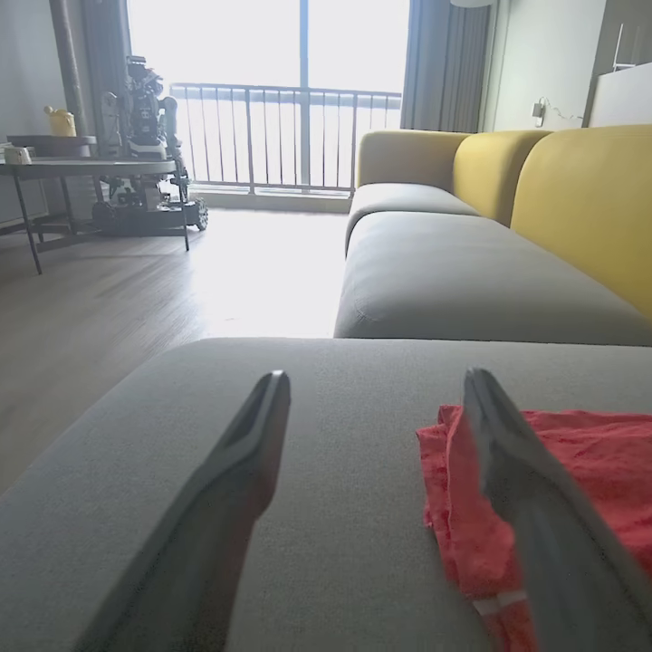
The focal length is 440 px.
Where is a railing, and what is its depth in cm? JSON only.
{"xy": [271, 137], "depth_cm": 375.4}
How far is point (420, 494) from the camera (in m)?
0.308
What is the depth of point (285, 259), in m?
2.354
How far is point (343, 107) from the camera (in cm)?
367.5
